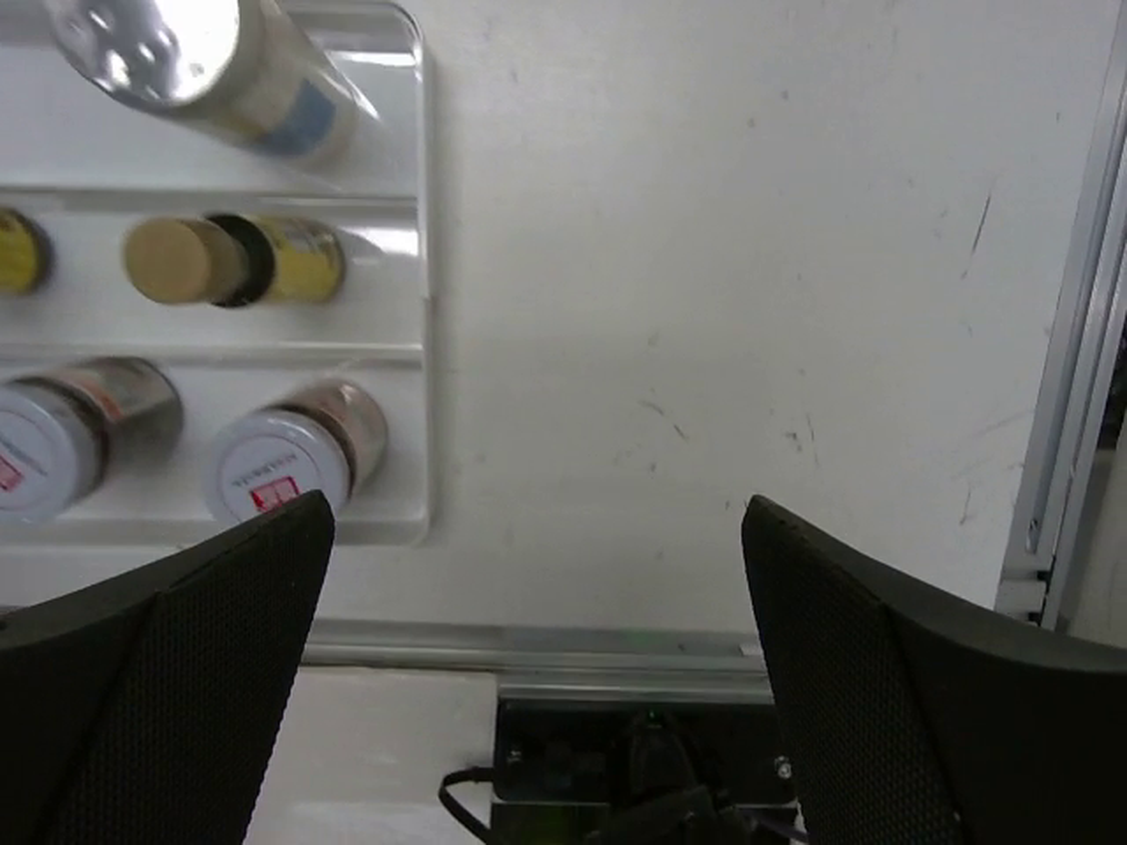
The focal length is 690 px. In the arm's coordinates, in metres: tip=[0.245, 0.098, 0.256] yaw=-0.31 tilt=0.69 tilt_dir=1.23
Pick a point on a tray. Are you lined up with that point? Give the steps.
Tray: at (88, 166)
Spot straight below the gripper: (541, 375)
Gap right in the image ≈ -0.232 m
Gap up in the image ≈ 0.109 m
Image right, in the arm's axes = (cos(yaw), sin(yaw)) = (cos(-0.31), sin(-0.31)) = (0.952, -0.305)
Image up, in the arm's axes = (-sin(yaw), cos(yaw)) = (0.305, 0.952)
Move = gap right × image right + gap up × image up = -0.232 × (0.952, -0.305) + 0.109 × (0.305, 0.952) = (-0.188, 0.175) m
Goal = tip + move = (0.245, 0.098) + (-0.188, 0.175) = (0.057, 0.273) m
Length of the move = √((-0.188)² + 0.175²) = 0.257 m
Lined up (within 0.02 m)? 0.257 ≥ 0.02, so no
